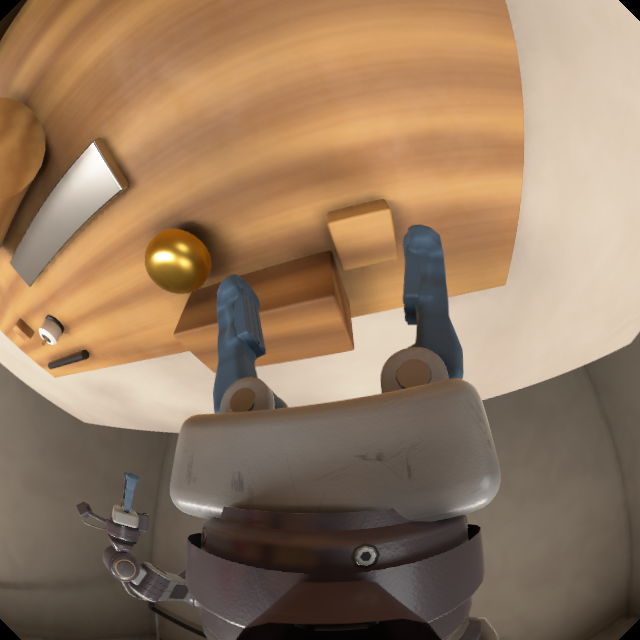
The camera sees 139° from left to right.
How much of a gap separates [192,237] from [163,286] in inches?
1.69

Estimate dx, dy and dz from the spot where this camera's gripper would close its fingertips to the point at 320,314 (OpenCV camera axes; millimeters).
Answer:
(-2, 21, 46)

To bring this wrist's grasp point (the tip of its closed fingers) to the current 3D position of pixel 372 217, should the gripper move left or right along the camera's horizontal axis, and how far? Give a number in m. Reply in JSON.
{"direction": "right", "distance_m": 0.029}

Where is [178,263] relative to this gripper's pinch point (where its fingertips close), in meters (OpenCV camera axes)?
(-0.095, -0.012, 0.033)

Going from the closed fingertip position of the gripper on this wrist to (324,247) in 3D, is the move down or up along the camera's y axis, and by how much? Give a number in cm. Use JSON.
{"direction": "up", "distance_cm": 2.7}

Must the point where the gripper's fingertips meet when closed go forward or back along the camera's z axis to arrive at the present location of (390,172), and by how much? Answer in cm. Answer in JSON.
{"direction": "forward", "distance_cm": 2.1}

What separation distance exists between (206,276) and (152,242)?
47 millimetres

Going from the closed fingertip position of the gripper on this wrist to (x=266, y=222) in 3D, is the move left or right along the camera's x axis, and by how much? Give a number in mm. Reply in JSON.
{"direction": "left", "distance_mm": 39}

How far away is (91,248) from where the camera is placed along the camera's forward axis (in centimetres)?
17.0

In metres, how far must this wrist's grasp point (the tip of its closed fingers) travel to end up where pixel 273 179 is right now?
0.07

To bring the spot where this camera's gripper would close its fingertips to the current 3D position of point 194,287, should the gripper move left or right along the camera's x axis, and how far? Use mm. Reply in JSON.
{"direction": "left", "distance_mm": 92}

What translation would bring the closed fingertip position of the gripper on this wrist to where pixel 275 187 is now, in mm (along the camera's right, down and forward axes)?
(-30, -58, 30)

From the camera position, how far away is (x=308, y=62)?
9.1 centimetres

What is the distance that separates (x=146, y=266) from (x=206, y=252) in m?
0.05

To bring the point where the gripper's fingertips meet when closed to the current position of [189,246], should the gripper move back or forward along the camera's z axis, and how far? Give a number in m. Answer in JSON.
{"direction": "forward", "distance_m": 0.033}

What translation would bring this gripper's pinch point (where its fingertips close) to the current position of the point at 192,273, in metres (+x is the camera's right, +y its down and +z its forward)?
(-0.088, -0.006, 0.041)

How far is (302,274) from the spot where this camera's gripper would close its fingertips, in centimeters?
5.9

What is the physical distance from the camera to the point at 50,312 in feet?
0.76

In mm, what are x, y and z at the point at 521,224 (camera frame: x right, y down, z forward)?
(187, -89, 184)

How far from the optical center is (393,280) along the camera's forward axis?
0.21 metres
